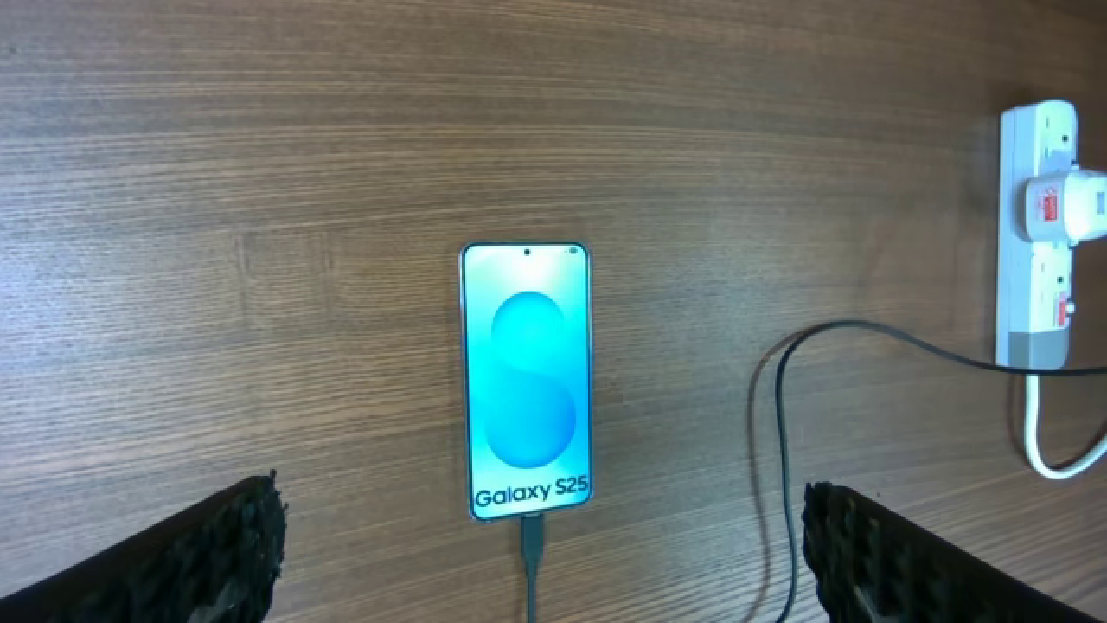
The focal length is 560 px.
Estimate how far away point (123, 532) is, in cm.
24.5
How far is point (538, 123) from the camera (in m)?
0.303
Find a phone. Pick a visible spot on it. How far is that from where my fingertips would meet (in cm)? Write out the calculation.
Where the fingertips would meet: pixel (548, 512), depth ~ 9.5 cm
Phone: pixel (524, 279), depth ~ 29.5 cm
Ahead = object depth - fingertip depth = 29.5 - 9.5 = 20.0 cm
Right of the fingertips ~ -1.5 cm
Down from the fingertips ~ -5.2 cm
Distance = sqrt(ahead**2 + right**2 + down**2) = sqrt(20.0**2 + (-1.5)**2 + (-5.2)**2) = 20.7 cm
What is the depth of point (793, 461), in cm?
37.9
